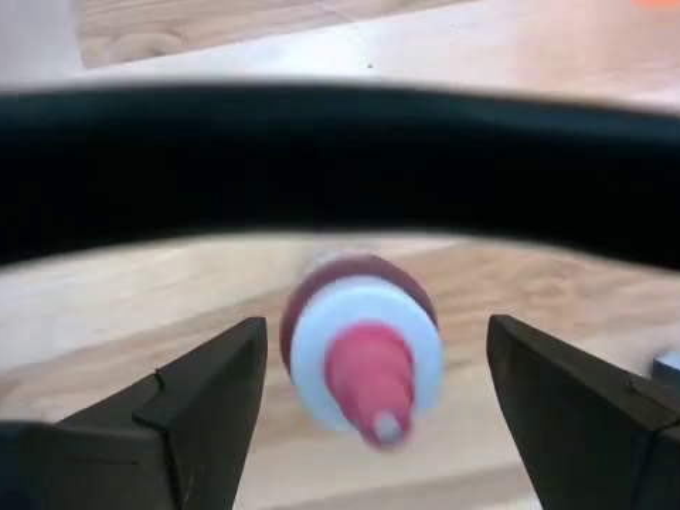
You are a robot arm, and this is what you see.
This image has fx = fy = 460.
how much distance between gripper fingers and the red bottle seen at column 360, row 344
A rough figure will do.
About 0.02m from the red bottle seen at column 360, row 344.
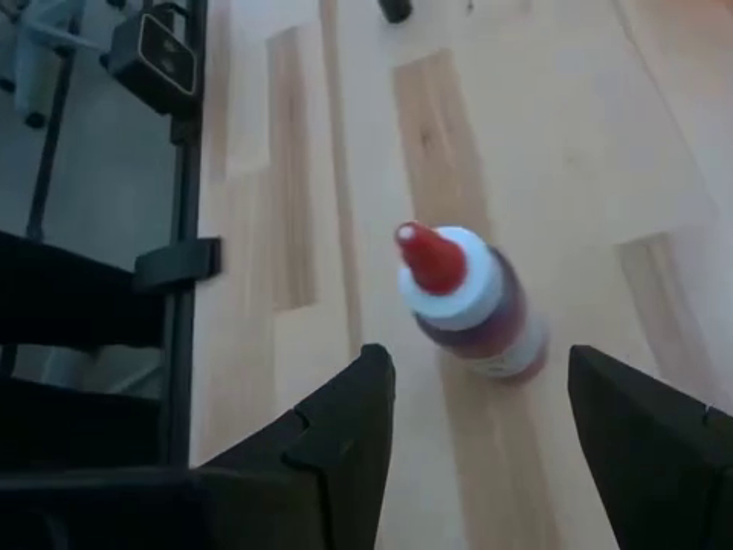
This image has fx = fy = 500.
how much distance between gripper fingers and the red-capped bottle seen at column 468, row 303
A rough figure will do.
About 0.03m from the red-capped bottle seen at column 468, row 303.
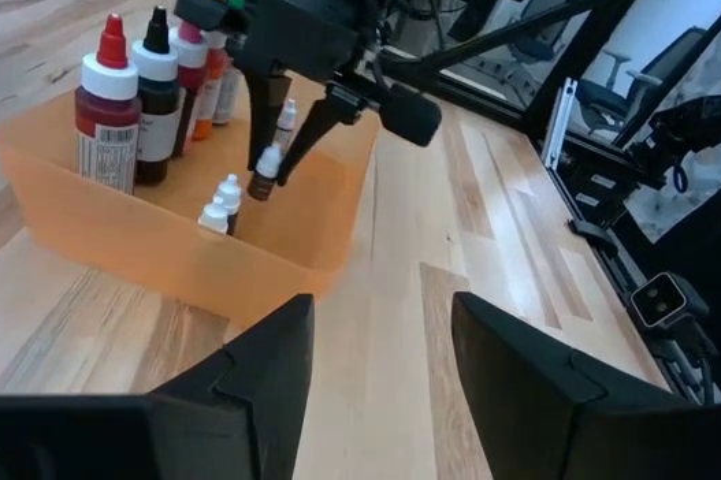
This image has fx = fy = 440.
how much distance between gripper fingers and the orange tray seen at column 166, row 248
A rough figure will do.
About 0.17m from the orange tray seen at column 166, row 248.
